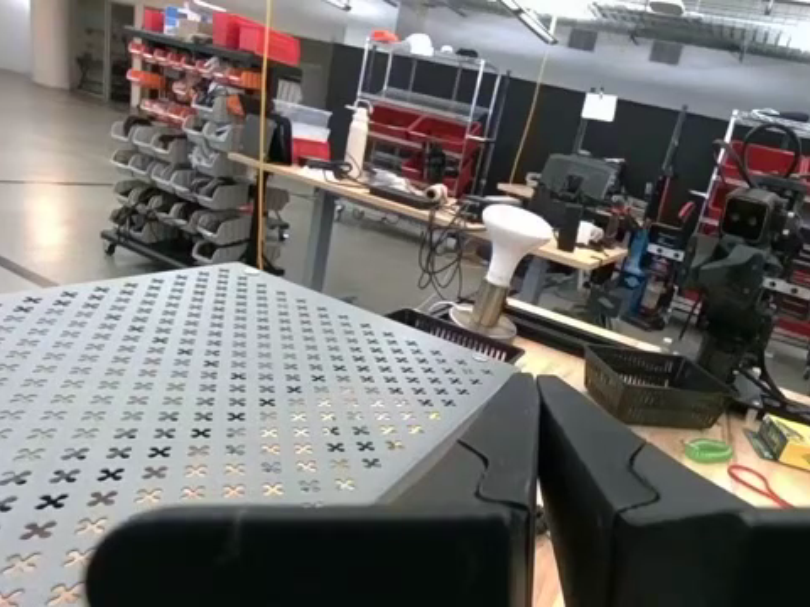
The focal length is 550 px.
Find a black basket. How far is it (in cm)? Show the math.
Position in the image: (648, 386)
Endpoints: (587, 382), (730, 393)
Span in the image = √((730 - 587)² + (393 - 382)²) = 143 px
Real span ≈ 16.4 cm
Distance = focal length × real span / span in the image = 550 × 16.4 / 143 = 63.1 cm
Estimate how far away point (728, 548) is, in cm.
3.7
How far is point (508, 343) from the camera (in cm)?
74.9
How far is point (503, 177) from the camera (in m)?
4.490
